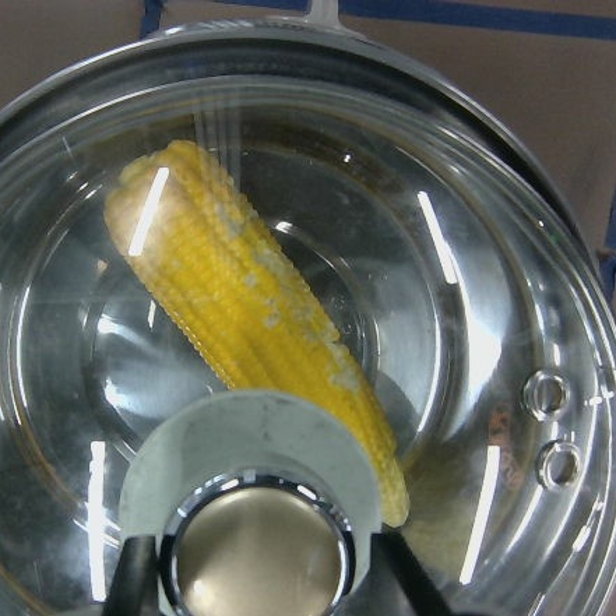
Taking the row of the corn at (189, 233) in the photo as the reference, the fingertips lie below it.
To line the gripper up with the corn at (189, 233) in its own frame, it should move 2.1 centimeters to the left and 8.5 centimeters up.
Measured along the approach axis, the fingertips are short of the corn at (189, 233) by 7.8 centimeters.
